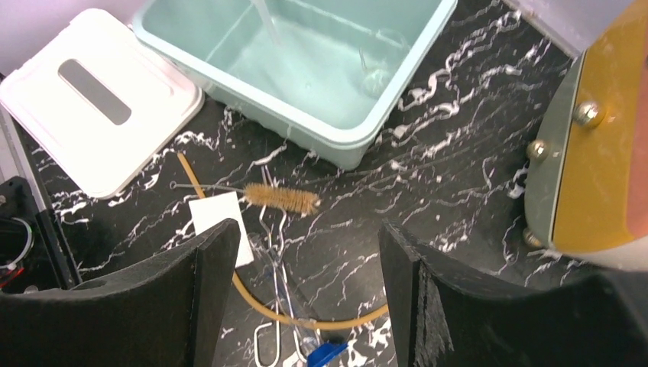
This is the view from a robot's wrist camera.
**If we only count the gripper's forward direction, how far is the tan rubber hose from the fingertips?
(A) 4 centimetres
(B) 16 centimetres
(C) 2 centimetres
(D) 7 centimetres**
A

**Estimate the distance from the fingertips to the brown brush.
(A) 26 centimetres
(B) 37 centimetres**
A

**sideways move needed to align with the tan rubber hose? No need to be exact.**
right by 1 centimetre

